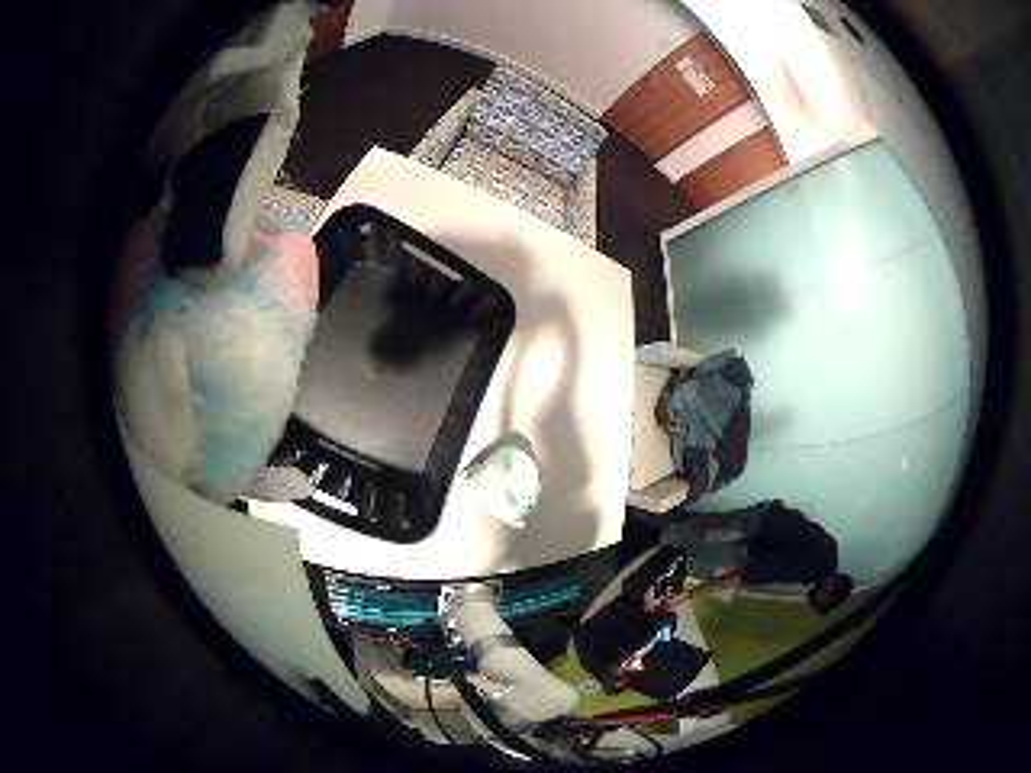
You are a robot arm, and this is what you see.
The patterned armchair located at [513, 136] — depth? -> around 954 millimeters
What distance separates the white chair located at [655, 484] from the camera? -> around 1035 millimeters
